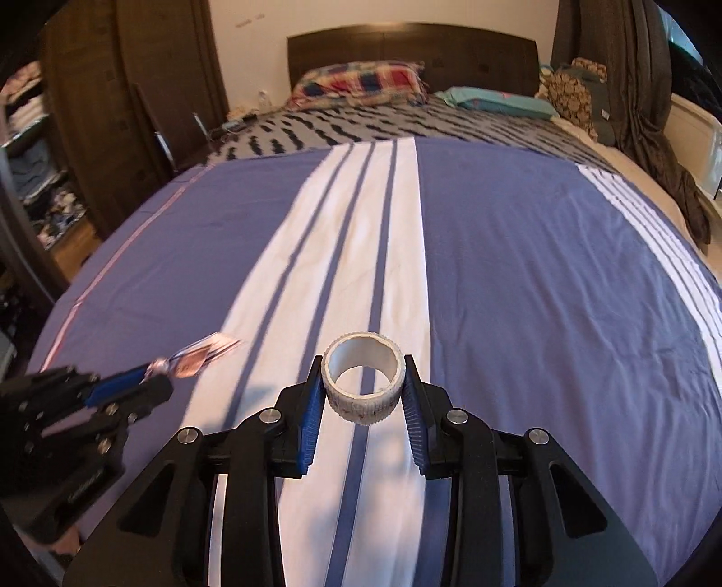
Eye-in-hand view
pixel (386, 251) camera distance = 31.2 centimetres
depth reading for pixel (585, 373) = 17.5 centimetres
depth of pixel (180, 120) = 109.4 centimetres
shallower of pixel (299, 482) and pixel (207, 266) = pixel (299, 482)
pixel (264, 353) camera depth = 23.7 centimetres
